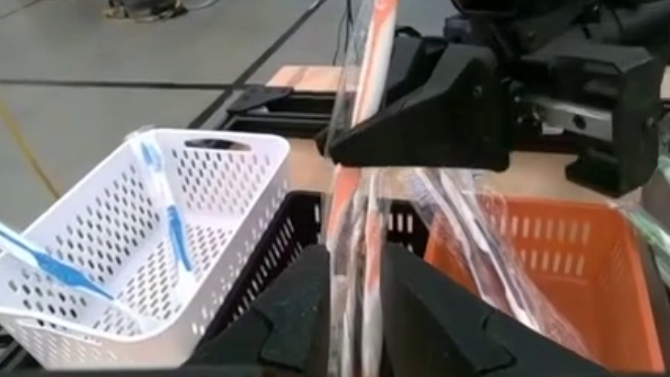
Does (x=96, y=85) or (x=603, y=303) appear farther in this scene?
(x=96, y=85)

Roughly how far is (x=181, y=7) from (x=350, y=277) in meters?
4.40

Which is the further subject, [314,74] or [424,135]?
[314,74]

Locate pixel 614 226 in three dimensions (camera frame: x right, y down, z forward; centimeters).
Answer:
(16.5, 2.3, 31.1)

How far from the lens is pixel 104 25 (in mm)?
4067

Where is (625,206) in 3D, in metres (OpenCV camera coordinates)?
(0.165, 0.010, 0.299)

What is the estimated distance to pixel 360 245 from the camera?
12.83 inches

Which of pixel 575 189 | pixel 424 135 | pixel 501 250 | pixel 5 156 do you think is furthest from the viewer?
pixel 5 156

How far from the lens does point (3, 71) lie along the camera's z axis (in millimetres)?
3550

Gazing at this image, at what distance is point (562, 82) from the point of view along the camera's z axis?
8.23 inches

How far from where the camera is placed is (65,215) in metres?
0.35

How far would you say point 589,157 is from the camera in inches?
8.38

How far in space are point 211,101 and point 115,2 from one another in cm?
233.8

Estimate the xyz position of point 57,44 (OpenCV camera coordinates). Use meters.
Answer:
(-2.208, -1.140, 3.855)

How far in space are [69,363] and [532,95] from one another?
0.977 feet

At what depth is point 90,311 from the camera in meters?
0.37

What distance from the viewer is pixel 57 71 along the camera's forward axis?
3350mm

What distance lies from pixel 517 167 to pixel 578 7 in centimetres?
23.0

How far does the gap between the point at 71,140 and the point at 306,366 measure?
2822 millimetres

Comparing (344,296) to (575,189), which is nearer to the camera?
(344,296)

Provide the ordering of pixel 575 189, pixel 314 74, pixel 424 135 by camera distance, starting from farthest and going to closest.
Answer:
pixel 314 74 > pixel 575 189 > pixel 424 135

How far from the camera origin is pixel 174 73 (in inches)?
119.53

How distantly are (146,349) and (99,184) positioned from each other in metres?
0.17
